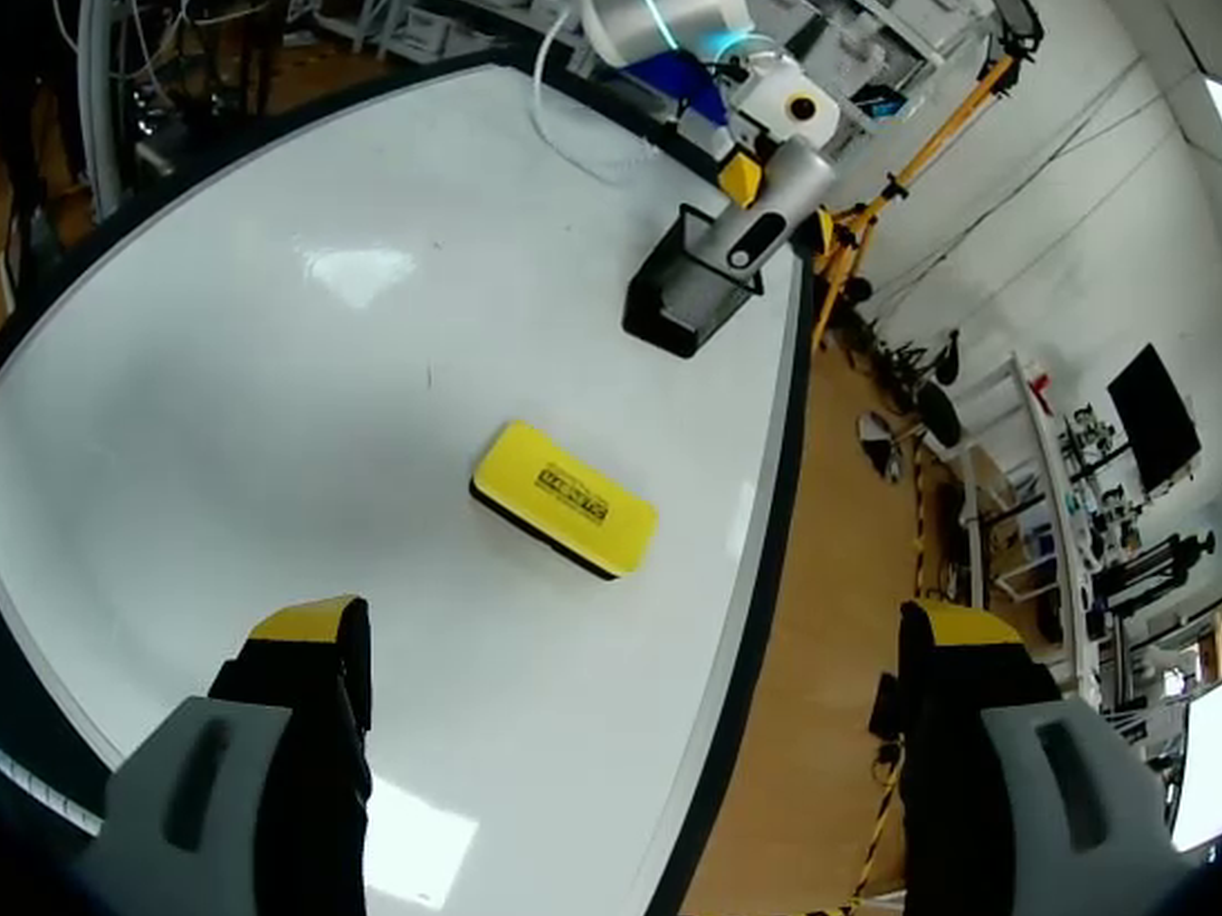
Need the yellow eraser at <541, 488>'s length.
=> Around 4.3in long.
I want to know how far the yellow eraser at <541, 488> is from the camera.
=> Approximately 10.4in.
